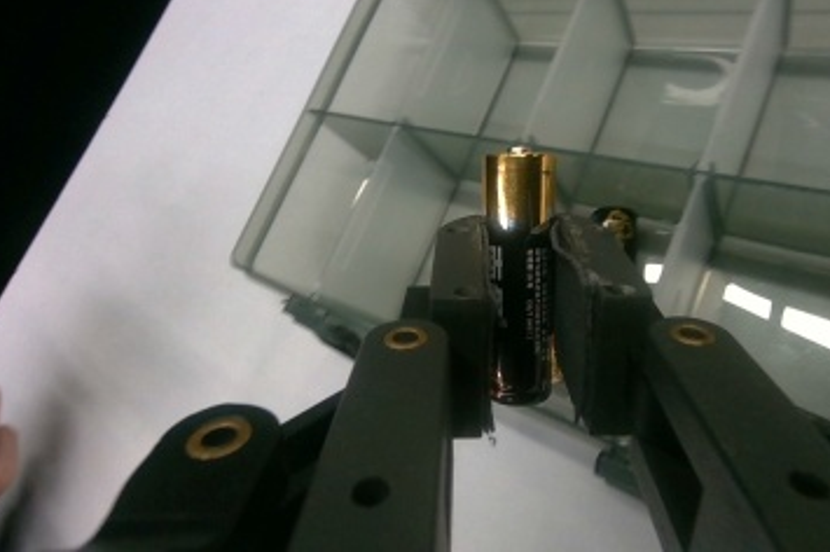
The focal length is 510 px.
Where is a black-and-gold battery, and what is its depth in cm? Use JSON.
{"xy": [517, 183], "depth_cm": 8.4}
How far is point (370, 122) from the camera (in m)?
0.173
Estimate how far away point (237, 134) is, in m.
0.282
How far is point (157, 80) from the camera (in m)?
0.345
